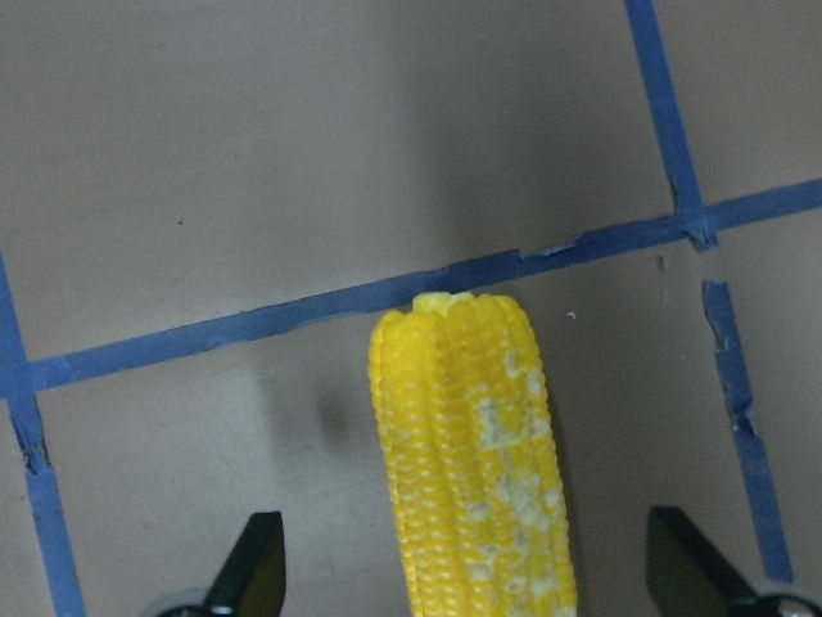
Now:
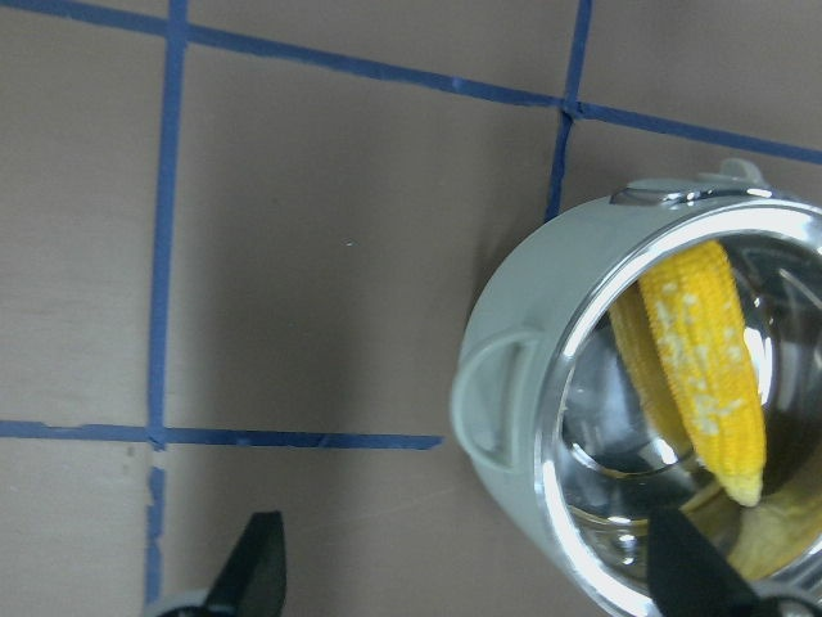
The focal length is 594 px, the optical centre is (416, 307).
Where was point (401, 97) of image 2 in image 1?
out of view
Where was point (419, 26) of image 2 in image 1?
out of view
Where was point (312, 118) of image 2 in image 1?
out of view
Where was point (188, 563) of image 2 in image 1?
[792, 452]
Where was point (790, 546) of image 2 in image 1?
out of view
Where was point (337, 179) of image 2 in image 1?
out of view
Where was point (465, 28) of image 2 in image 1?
out of view
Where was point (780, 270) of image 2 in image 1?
out of view
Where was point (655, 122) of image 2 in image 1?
out of view
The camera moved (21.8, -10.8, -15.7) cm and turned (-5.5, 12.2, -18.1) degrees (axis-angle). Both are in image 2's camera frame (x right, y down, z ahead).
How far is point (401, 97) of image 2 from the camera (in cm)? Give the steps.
Same point in image 1: out of view, so can't triangulate
Depth by eye: about 37.7 cm
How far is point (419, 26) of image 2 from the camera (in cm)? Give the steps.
Same point in image 1: out of view, so can't triangulate
Depth by eye: about 37.2 cm
